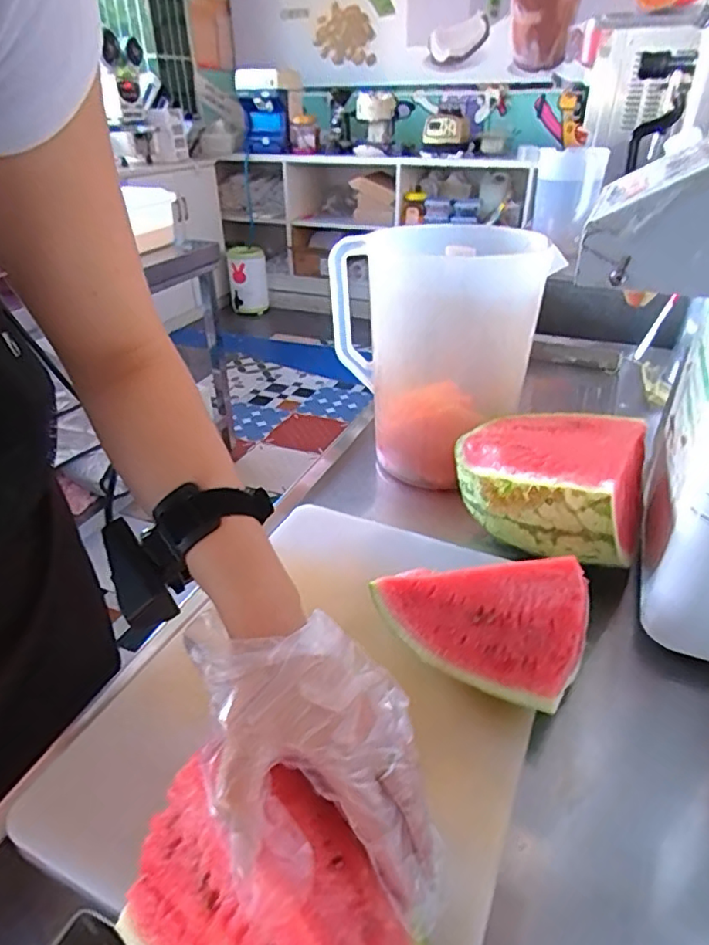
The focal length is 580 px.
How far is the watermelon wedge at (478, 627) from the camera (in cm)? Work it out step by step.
Edge pixels: (372, 596), (588, 596)
Real size: about 16.0 cm
Apparent size = 588 - 372 = 216 px
Distance from the camera = focal length * real size / apparent size = 580 * 16.0 / 216 = 43.0 cm
